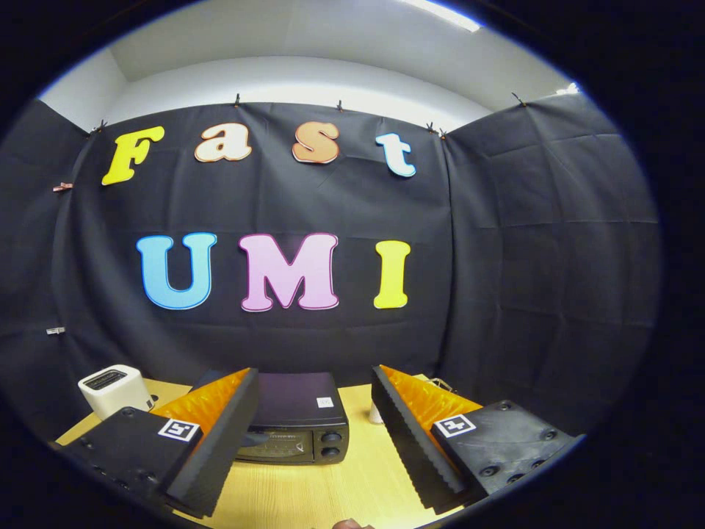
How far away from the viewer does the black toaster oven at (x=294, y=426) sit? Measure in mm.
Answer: 323 millimeters
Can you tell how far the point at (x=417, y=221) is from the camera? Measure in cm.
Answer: 112.4 centimeters
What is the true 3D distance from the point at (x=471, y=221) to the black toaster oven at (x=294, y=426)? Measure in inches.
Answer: 47.0 inches
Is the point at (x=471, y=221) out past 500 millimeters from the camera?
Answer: yes
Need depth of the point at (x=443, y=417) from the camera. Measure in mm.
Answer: 78 millimeters
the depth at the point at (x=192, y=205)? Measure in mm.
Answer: 764 millimeters
